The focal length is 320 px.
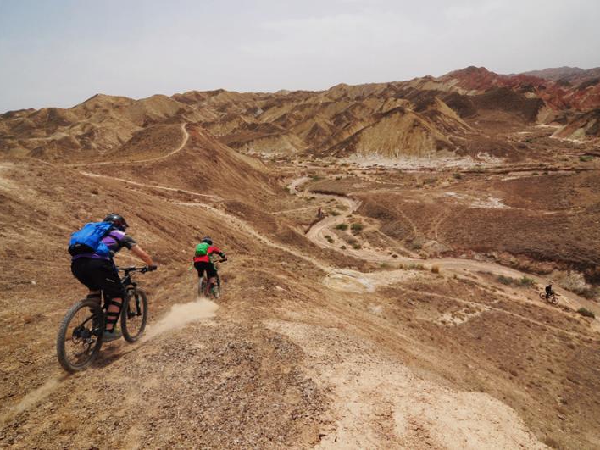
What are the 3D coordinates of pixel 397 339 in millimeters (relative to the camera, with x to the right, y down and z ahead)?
(3844, 4547, 12854)

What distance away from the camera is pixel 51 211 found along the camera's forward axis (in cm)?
1505

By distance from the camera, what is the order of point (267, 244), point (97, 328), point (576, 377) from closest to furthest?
1. point (97, 328)
2. point (576, 377)
3. point (267, 244)

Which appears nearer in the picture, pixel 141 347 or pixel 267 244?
pixel 141 347

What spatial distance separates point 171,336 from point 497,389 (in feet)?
36.3

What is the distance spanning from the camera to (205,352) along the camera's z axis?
22.9 feet

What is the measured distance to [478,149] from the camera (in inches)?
2938

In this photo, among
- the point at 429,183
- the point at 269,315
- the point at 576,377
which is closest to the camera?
the point at 269,315

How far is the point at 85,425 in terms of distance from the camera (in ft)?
16.3

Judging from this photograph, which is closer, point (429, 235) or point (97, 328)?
point (97, 328)

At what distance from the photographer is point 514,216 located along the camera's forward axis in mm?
36339

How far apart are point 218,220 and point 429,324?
17.7 metres

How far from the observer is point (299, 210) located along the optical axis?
145 ft

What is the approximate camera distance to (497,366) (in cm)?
1527

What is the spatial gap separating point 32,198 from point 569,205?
4919 cm

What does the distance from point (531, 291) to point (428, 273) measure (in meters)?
7.70

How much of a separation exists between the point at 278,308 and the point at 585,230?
34.4 meters

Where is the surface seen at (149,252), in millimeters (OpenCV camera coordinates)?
(-7288, 1356, 15459)

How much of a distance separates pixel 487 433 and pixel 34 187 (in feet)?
68.3

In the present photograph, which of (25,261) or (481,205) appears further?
(481,205)

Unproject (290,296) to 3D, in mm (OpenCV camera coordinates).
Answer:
(-367, 2621, 11839)

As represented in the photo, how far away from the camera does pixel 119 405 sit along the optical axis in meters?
5.42

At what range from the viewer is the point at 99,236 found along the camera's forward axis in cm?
575
